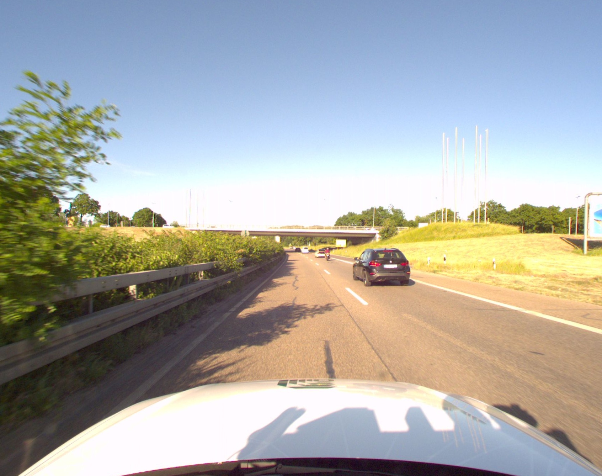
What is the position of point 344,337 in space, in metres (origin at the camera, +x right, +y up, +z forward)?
(0.76, -1.72, 5.95)

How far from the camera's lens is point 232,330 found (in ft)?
21.7

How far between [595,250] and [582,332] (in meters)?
49.1

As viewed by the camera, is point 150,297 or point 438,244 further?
point 438,244

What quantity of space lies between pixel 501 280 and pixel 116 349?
53.3ft

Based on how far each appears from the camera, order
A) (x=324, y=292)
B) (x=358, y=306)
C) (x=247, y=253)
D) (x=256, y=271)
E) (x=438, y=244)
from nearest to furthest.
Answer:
(x=358, y=306) < (x=324, y=292) < (x=247, y=253) < (x=256, y=271) < (x=438, y=244)

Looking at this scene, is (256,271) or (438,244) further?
(438,244)

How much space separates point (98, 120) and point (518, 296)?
38.0ft

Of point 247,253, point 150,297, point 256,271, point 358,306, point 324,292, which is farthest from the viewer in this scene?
point 256,271

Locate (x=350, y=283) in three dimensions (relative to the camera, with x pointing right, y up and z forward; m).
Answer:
(2.18, -1.99, 15.15)

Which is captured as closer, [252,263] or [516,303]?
[516,303]

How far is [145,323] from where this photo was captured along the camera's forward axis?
6.00 metres

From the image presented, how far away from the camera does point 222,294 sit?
9967 mm

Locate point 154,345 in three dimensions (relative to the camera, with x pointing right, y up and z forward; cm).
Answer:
(-226, -165, 529)

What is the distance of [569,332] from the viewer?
6044mm

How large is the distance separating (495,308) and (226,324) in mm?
6551

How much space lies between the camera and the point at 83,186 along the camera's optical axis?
3.26 metres

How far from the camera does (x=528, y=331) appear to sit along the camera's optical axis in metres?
6.04

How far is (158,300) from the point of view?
19.3 feet

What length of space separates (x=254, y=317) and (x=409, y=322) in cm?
336

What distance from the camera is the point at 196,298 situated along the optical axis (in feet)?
27.2

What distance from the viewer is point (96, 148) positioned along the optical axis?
11.0 feet

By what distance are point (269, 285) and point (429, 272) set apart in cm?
1114
